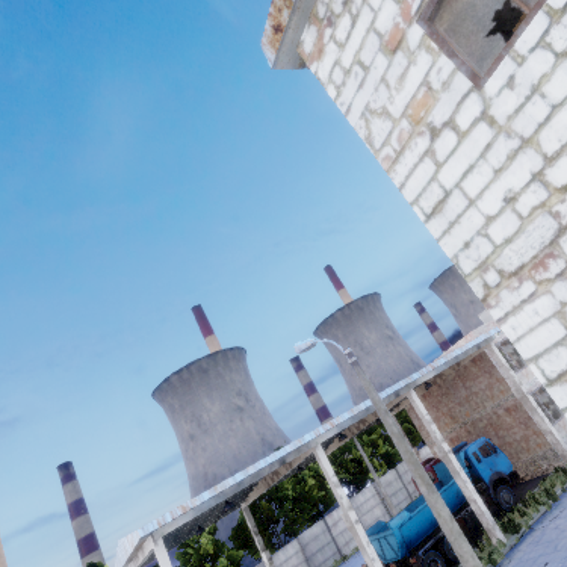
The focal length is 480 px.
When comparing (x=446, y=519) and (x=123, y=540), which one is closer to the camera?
(x=446, y=519)

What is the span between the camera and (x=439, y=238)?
5.00 meters

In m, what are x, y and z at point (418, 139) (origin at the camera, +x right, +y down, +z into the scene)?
(1.45, -1.54, 4.86)

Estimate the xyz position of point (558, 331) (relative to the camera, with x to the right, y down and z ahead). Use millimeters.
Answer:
(2479, 421, 4127)

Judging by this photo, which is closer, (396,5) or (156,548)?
(396,5)

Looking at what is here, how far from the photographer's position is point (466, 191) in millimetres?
4525

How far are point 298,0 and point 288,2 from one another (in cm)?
15

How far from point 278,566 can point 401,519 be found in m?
23.8

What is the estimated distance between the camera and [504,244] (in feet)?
14.2

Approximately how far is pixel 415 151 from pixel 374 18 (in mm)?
1529

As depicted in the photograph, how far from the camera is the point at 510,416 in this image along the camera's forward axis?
29.6 metres

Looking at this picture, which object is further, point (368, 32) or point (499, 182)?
point (368, 32)

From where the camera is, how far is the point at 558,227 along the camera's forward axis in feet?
12.6

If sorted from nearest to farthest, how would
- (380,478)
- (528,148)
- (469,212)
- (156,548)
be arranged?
1. (528,148)
2. (469,212)
3. (156,548)
4. (380,478)

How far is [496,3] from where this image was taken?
715cm

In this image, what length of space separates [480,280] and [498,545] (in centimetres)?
2224

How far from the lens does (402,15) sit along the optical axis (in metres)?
4.55

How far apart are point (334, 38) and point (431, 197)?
7.63 ft

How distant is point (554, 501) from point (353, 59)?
2493 cm

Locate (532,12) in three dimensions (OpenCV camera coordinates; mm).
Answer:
(2032, -2209, 3474)

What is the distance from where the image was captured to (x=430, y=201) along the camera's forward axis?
4.97m

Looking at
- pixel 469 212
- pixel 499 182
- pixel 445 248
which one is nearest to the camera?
pixel 499 182

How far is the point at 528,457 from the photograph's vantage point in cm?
2930
